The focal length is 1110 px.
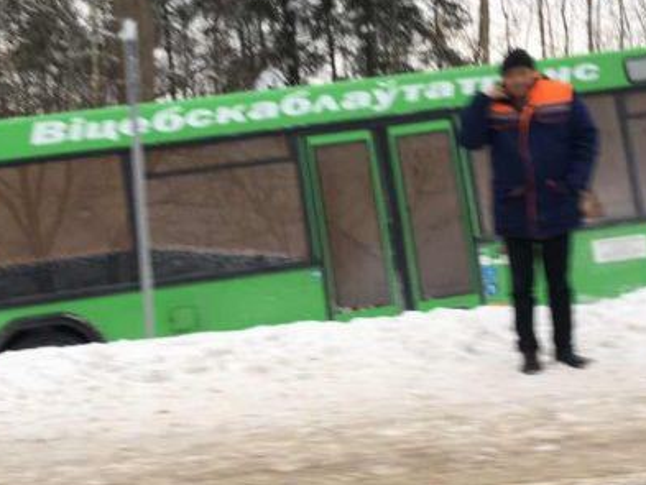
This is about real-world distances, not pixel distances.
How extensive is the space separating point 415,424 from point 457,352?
1848mm

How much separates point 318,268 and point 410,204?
119 centimetres

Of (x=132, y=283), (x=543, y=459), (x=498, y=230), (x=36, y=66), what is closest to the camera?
(x=543, y=459)

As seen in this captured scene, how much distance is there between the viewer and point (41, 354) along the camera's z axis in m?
7.77

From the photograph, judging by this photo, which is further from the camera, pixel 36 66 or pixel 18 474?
pixel 36 66

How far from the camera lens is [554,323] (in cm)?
676

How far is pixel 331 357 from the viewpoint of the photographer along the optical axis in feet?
24.2

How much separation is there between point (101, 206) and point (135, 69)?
2.25 m

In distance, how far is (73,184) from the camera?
37.1 ft

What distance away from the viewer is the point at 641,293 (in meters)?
8.76

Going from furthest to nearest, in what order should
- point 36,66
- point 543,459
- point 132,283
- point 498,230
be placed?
1. point 36,66
2. point 132,283
3. point 498,230
4. point 543,459

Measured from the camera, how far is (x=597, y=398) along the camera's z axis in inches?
230

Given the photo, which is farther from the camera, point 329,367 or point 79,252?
point 79,252

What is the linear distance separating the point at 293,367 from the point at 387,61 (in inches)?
895

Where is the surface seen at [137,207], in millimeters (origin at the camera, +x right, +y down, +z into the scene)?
(-1751, -323, 10460)

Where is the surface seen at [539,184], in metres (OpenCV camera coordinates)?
(1.26, -0.33, 6.50)

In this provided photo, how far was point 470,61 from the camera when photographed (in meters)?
29.3

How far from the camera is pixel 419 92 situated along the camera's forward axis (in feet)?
39.3

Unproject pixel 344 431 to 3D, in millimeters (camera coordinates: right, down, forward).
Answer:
(105, 935, 5473)

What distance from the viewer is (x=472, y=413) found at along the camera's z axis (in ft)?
18.6

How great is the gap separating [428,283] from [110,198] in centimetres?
339

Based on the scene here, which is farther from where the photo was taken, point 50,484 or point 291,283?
point 291,283

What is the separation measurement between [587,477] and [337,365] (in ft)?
10.1
